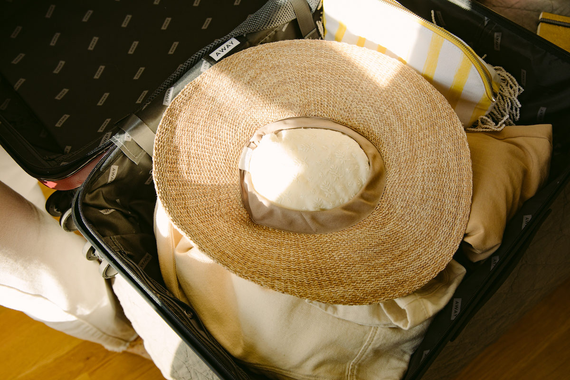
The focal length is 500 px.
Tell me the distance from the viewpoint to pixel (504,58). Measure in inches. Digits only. 28.0
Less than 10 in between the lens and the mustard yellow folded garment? No
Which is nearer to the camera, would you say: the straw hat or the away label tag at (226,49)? straw hat
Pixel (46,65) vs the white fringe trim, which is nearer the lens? white fringe trim
